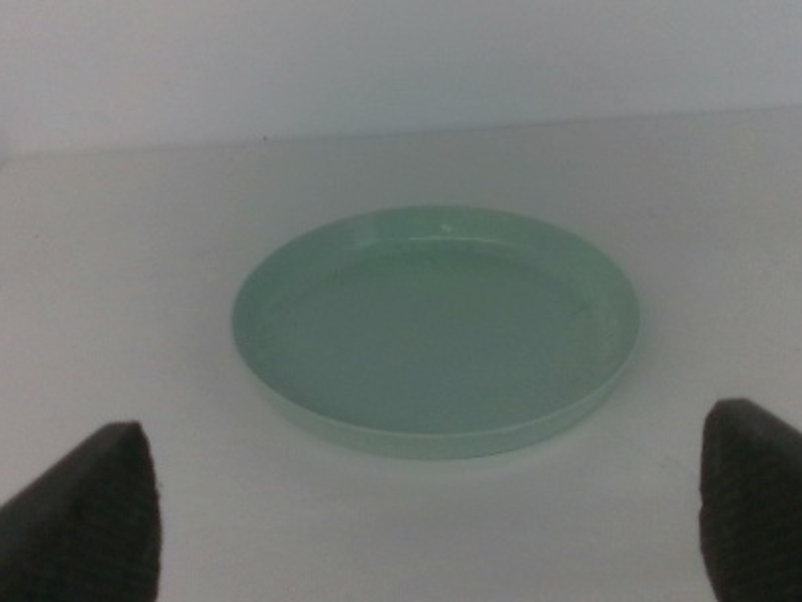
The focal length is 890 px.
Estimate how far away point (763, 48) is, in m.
0.62
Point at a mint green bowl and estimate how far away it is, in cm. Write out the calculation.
Location: (438, 329)
Endpoints: (234, 332), (636, 332)
Span in the image = 636 - 234 = 402 px
Real span ≈ 18.0 cm
Distance from the camera = focal length × real span / span in the image = 890 × 18.0 / 402 = 39.9 cm
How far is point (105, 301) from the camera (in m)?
0.46
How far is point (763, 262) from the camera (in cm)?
47.0
